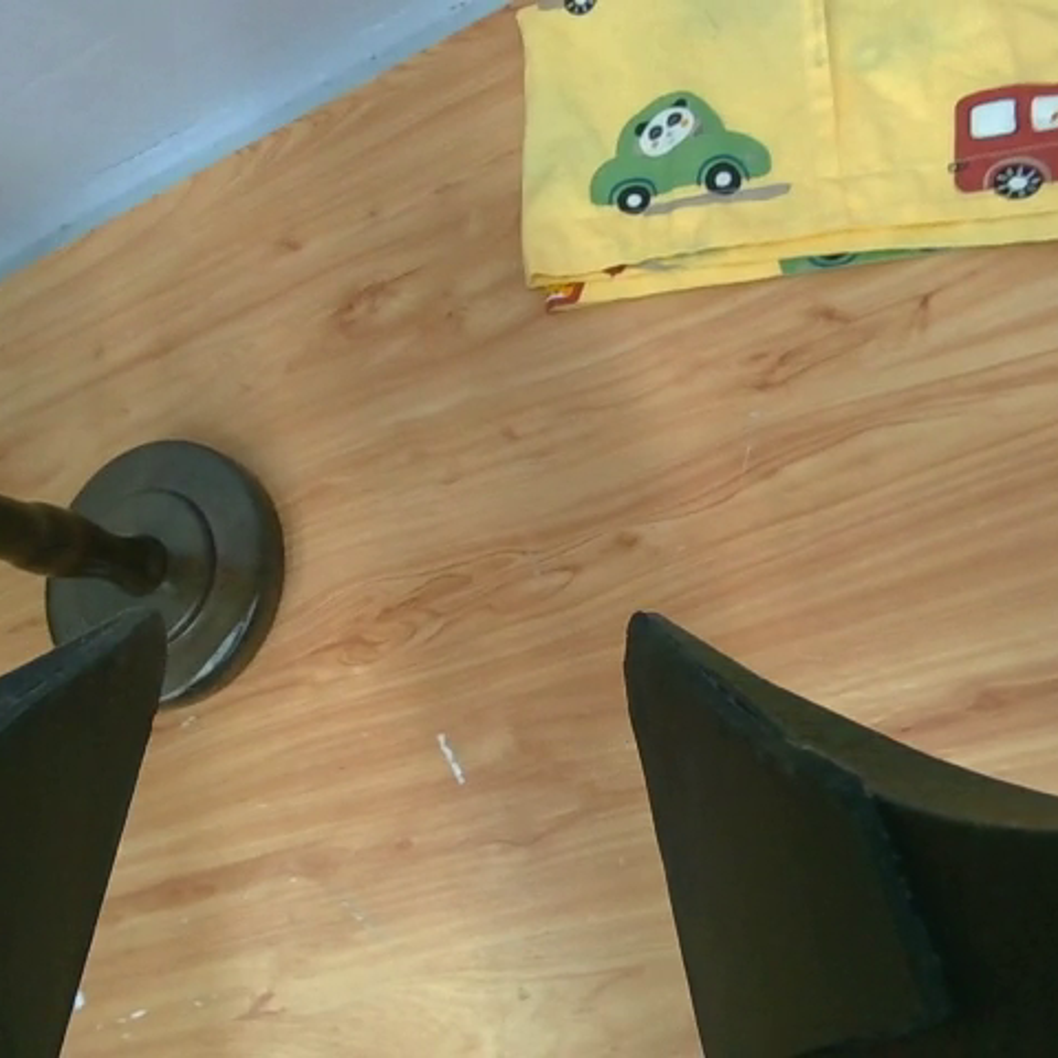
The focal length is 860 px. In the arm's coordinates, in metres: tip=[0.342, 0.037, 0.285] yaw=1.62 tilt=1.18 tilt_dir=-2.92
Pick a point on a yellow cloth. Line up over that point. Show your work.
Yellow cloth: pixel (854, 126)
Where the gripper would land: (630, 719)
Error right in the image ≈ 0.127 m
Error up in the image ≈ 0.275 m
Image right, in the arm's axes = (cos(yaw), sin(yaw)) = (cos(1.62), sin(1.62)) = (-0.049, 0.999)
Image up, in the arm's axes = (-sin(yaw), cos(yaw)) = (-0.999, -0.049)
Move = error right × image right + error up × image up = 0.127 × (-0.049, 0.999) + 0.275 × (-0.999, -0.049) = (-0.281, 0.113) m
New position = tip + move = (0.342, 0.037) + (-0.281, 0.113) = (0.061, 0.150) m
Distance to move = √((-0.281)² + 0.113²) = 0.303 m
Lined up before the move (within 0.02 m)? 0.303 ≥ 0.02, so no
